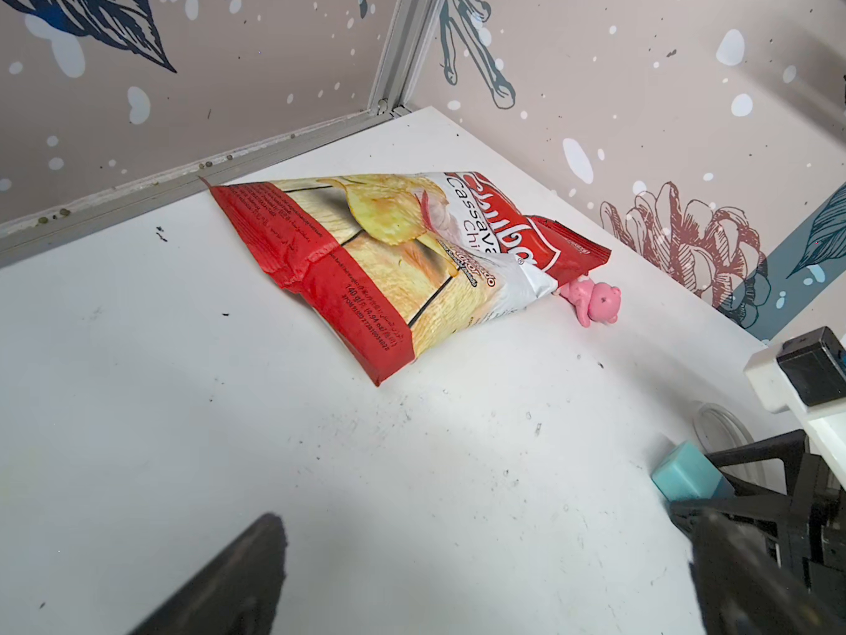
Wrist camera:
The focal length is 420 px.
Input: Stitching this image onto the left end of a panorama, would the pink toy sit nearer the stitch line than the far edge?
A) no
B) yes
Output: B) yes
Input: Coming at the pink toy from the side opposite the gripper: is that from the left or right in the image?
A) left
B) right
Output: B) right
